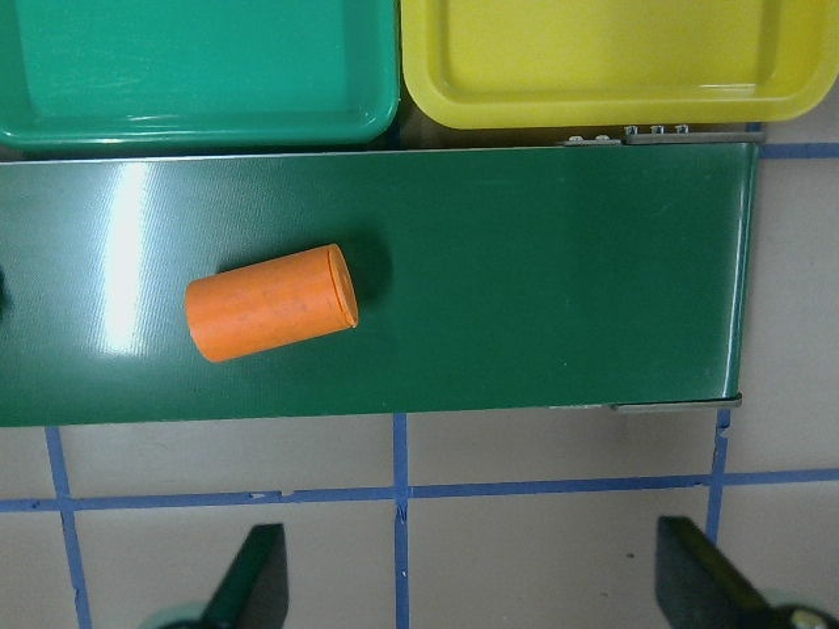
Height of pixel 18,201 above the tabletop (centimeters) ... 7
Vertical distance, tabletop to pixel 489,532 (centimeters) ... 0
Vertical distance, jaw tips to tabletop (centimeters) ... 27
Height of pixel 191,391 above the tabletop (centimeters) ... 7
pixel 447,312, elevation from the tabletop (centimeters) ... 7
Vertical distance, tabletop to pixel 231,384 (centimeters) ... 7
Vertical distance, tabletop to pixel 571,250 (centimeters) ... 7
